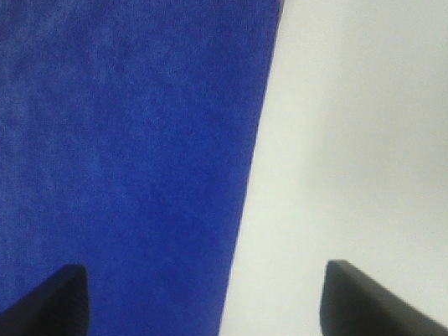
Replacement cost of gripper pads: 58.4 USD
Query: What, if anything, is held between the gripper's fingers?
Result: Nothing is visibly held between the gripper's fingers.
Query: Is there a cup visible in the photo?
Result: No, there is not.
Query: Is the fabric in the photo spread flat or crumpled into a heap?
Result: The visible part of the fabric is spread flat.
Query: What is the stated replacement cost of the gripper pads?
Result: The stated replacement cost of the gripper pads is 58.4 USD.
Query: What's the horizontal offset of the towel at (94, 157) from the tool tip in this view in metres?
Result: 0.077 left
Query: how far forward along the tool axis is the towel at (94, 157) relative to the finger tips
[metres] Digits only.
Result: 0.202
